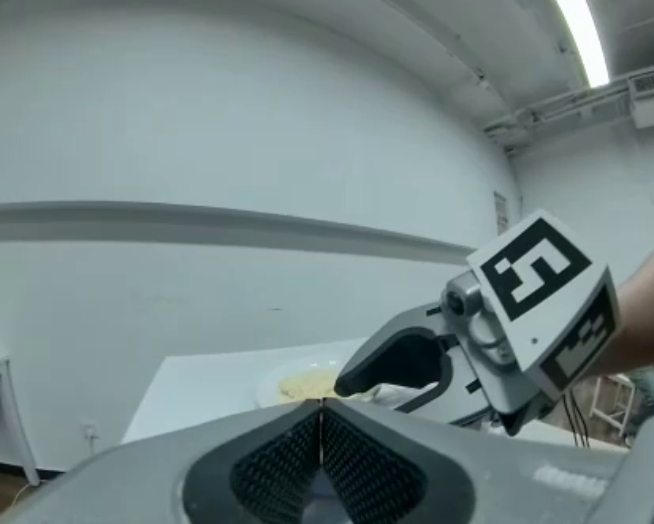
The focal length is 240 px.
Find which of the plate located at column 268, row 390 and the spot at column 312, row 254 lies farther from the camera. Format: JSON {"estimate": "spot at column 312, row 254"}
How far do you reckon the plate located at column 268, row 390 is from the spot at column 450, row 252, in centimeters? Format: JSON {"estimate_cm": 223.2}
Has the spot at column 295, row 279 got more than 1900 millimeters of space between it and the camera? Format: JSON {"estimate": false}
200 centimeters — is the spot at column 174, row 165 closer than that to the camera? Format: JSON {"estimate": true}
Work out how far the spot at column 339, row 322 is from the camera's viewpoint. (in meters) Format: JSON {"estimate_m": 1.483}
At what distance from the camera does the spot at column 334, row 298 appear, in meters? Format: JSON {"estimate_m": 1.479}
